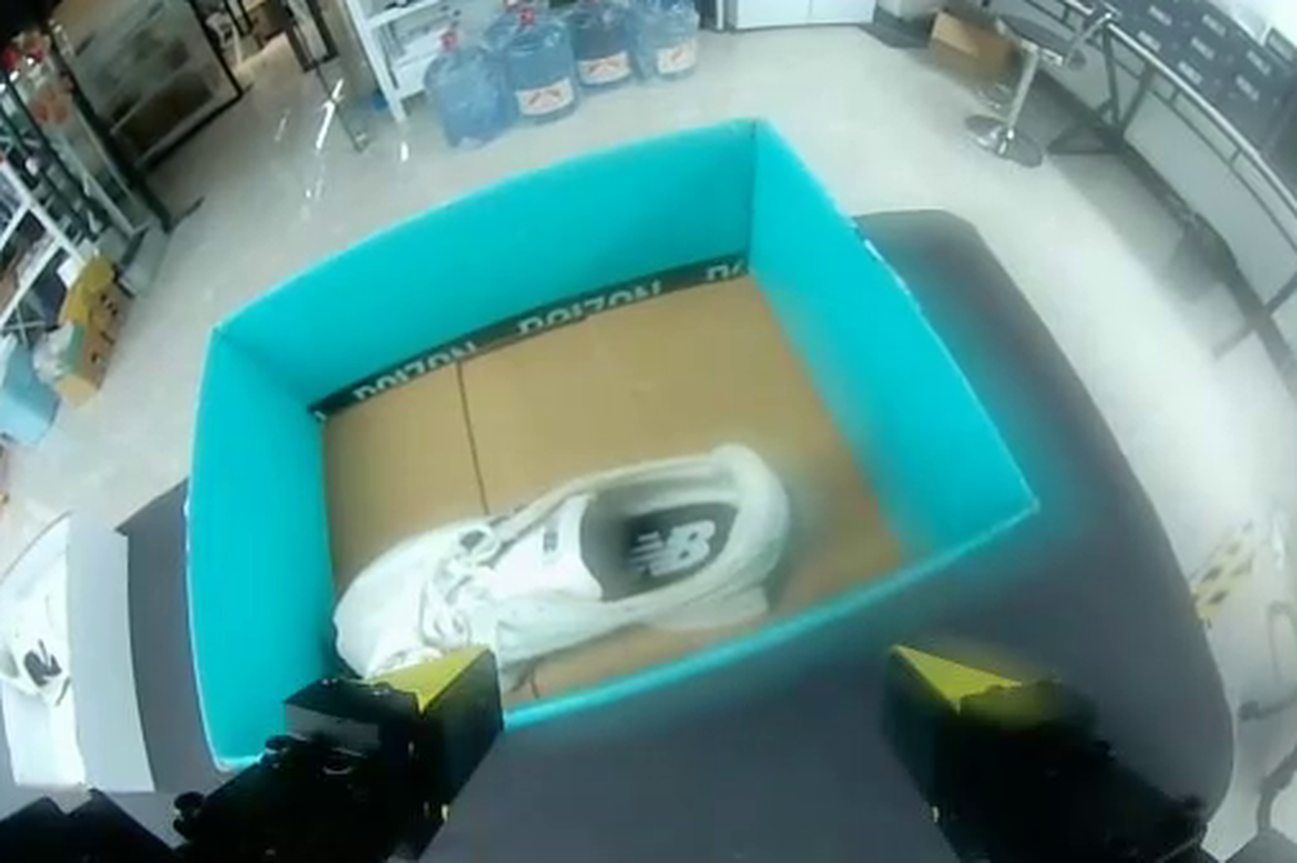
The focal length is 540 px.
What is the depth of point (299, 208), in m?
1.710
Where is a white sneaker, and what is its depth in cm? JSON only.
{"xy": [575, 557], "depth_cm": 22.6}
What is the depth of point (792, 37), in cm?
204.4
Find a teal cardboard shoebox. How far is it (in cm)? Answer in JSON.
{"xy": [894, 391], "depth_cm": 28.2}
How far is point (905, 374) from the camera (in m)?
0.265
